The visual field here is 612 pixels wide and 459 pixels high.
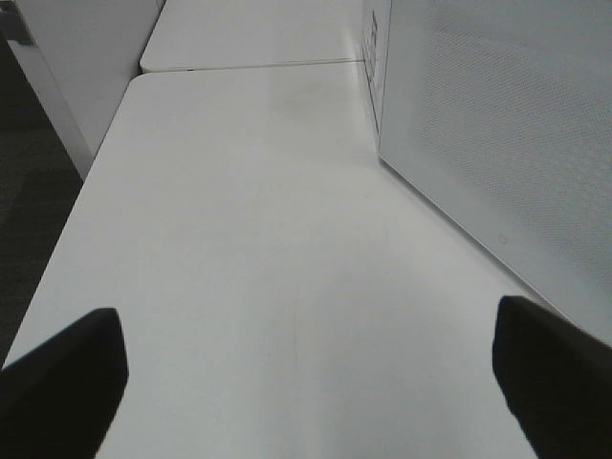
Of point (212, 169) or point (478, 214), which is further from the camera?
point (212, 169)

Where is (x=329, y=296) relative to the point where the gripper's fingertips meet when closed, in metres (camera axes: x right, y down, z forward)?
(0.024, 0.051, 0.319)

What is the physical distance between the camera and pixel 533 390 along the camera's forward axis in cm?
10.3

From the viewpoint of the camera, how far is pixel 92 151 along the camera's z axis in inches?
24.35

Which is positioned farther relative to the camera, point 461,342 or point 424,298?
point 424,298

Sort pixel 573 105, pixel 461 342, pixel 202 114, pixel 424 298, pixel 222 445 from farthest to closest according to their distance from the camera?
pixel 202 114
pixel 424 298
pixel 461 342
pixel 222 445
pixel 573 105

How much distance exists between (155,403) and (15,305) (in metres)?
1.223

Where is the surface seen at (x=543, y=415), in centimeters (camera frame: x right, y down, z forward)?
(5.0, 4.3, 10.0)

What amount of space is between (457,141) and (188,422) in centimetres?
32.6

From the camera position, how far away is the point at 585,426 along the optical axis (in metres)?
0.086

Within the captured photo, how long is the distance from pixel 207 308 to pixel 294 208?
0.482 ft

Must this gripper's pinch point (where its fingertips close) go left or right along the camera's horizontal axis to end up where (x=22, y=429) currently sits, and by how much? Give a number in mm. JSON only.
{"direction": "left", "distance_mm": 47}

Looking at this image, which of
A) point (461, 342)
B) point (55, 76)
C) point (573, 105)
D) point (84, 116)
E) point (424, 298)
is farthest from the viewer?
point (84, 116)

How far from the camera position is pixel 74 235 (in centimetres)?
51.3

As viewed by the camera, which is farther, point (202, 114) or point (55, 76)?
point (202, 114)

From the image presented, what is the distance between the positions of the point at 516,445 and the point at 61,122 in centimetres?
57.5

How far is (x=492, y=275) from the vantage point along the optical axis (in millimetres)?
449

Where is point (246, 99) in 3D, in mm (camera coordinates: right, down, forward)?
(-83, -156, 680)

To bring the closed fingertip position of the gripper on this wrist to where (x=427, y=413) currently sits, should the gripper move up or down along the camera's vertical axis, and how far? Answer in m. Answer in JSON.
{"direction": "down", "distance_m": 0.124}

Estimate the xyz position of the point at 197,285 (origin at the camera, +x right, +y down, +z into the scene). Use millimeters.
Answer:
(-103, 74, 457)

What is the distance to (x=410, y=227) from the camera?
1.629 ft

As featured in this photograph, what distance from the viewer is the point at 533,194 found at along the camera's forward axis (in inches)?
14.80

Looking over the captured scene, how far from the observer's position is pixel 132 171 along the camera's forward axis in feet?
1.904

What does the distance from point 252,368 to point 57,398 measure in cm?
31.9

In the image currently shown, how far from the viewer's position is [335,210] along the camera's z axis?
517mm

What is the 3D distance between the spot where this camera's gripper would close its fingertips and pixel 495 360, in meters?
0.049

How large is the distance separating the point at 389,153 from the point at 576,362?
0.465 meters
